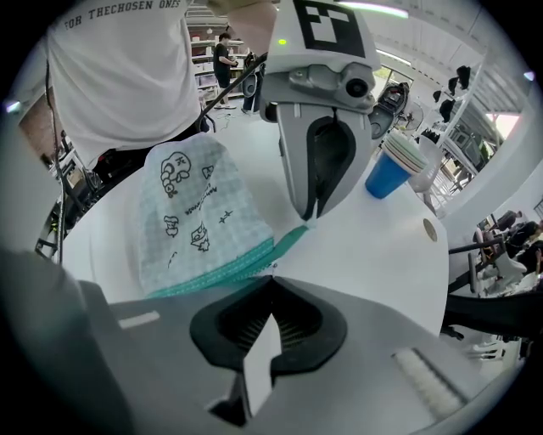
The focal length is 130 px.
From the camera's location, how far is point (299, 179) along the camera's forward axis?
0.310 feet

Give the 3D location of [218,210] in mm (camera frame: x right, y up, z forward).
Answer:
(-58, 4, 125)

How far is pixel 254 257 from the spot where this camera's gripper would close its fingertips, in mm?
18

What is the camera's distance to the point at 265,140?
255 mm

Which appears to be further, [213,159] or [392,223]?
[392,223]

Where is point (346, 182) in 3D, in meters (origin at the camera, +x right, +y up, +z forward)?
(0.060, 0.027, 0.097)

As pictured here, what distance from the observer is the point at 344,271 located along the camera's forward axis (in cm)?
12.6

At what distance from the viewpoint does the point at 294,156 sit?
8.9 centimetres

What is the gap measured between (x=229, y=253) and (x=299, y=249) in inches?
2.88

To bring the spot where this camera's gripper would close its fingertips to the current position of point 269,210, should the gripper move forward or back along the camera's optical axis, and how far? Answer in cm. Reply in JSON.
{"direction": "forward", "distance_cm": 5.4}

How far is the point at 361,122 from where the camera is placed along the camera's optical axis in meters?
0.082

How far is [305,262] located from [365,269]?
0.252 ft

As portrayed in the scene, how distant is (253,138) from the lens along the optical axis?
25.7 cm

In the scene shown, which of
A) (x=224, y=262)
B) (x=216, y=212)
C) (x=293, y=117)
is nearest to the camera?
(x=293, y=117)

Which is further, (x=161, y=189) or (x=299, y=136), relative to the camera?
(x=161, y=189)

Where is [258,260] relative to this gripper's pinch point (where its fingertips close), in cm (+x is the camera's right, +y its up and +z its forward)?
(-0.8, 1.2, 0.2)

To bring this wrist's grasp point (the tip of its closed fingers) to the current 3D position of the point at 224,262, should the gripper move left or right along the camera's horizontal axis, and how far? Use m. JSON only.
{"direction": "left", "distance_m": 0.037}

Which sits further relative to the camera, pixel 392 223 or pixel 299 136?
pixel 392 223

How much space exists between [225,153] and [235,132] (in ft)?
0.568

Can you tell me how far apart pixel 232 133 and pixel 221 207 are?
23.1 centimetres

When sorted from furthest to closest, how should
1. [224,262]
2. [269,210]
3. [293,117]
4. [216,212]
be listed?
[269,210] > [216,212] > [224,262] > [293,117]

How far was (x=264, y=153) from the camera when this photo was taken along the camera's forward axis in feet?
0.747

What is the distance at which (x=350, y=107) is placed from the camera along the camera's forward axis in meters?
0.075

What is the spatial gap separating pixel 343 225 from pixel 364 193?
0.094 meters

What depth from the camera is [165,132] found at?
0.930 feet

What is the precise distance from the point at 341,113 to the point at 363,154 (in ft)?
0.128

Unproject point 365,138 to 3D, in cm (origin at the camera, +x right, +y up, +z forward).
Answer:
(7.7, 6.4, 8.6)
